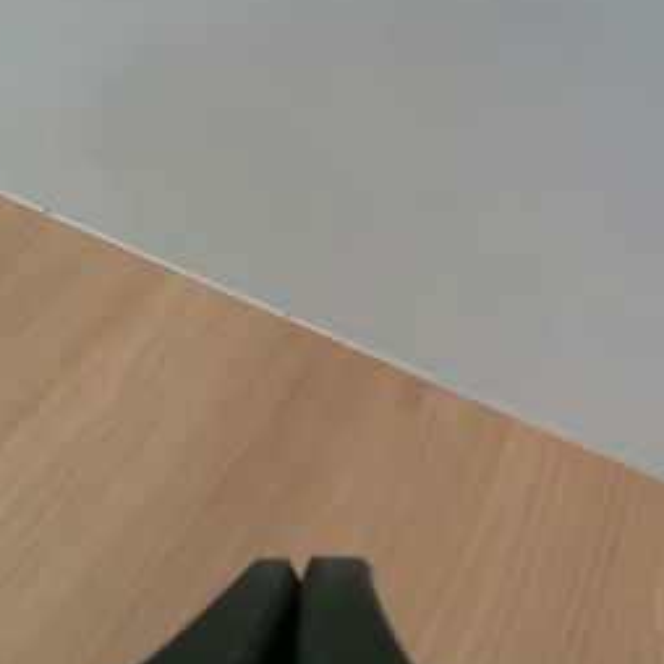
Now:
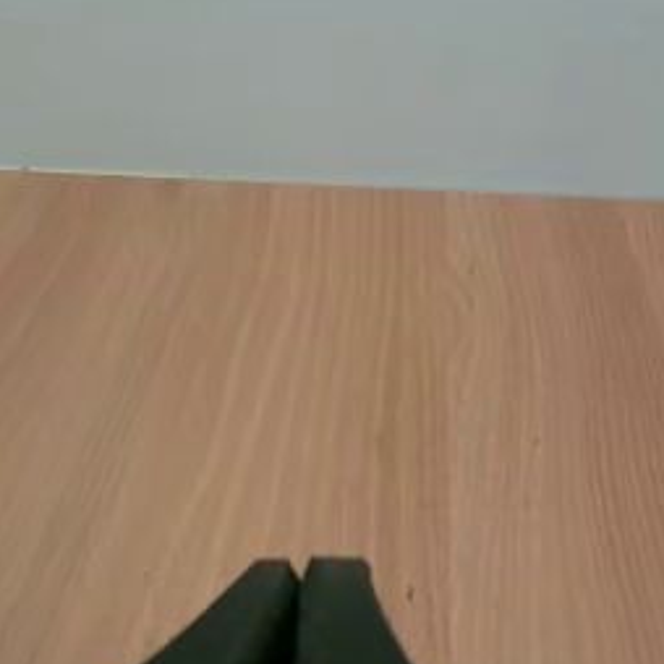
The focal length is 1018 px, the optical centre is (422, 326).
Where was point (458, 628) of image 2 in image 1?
out of view
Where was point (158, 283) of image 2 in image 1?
[368, 530]
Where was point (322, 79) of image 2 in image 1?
[595, 356]
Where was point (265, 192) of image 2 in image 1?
[502, 426]
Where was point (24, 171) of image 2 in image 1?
[287, 318]
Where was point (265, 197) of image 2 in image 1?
[500, 434]
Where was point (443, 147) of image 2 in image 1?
out of view
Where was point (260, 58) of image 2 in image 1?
[540, 318]
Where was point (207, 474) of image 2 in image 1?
out of view
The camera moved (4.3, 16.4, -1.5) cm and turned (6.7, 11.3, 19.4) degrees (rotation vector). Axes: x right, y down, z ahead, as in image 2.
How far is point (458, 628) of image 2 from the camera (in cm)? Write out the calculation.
Match in image 1: out of view, so can't triangulate
Depth: about 27.6 cm
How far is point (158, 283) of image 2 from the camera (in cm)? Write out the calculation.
Match in image 1: (368, 530)
Lens distortion: small
Corrected for the turn = (368, 530) rotated by (-6.7, -11.3, -19.4) degrees = (257, 704)
Disparity in y = 704 - 283 = 421 px
Pixels from centre = 704 - 326 = 378 px
Depth = (focal length * move down - pixels from centre * move ahead) / disparity = (1018 * 16.4 - 378 * (-1.5)) / 421 = (16695.2 - (-567)) / 421 = 17262.2 / 421 = 41.0 cm
